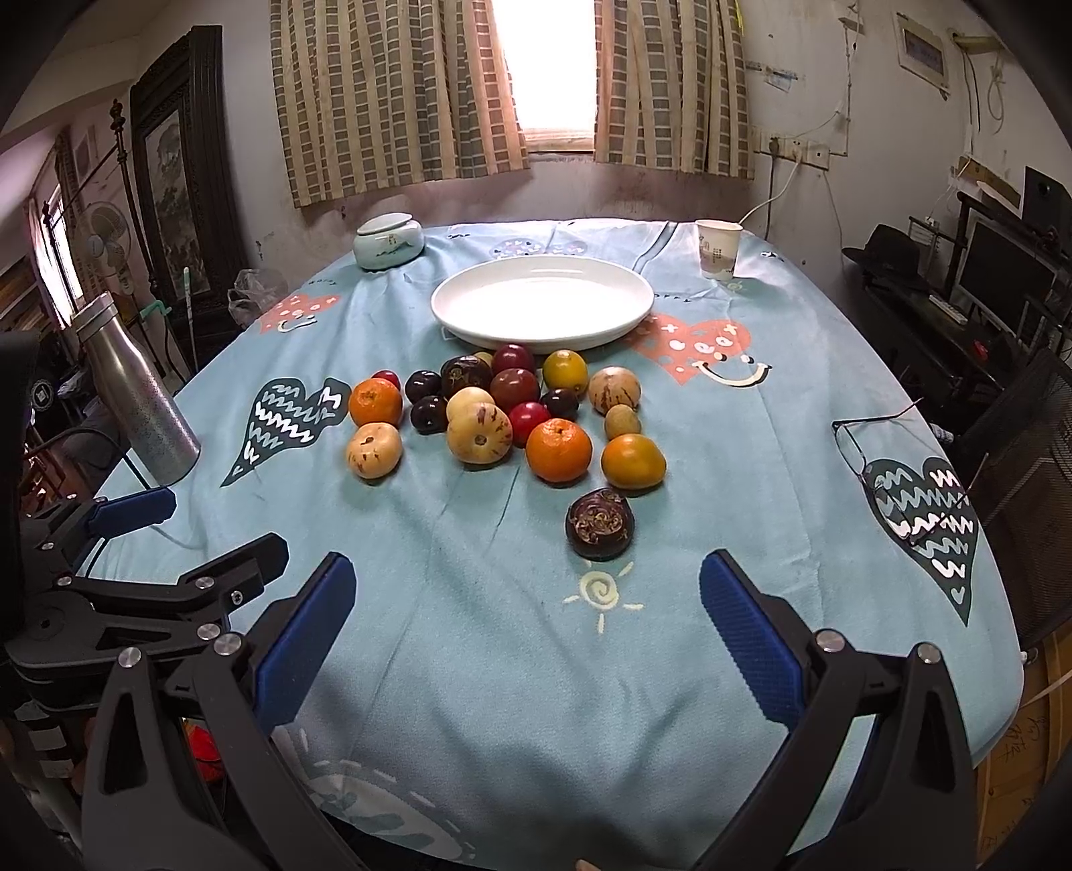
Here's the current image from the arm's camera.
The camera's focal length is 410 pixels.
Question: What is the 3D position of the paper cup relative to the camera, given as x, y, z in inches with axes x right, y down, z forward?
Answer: (10.6, -11.2, 19.3)

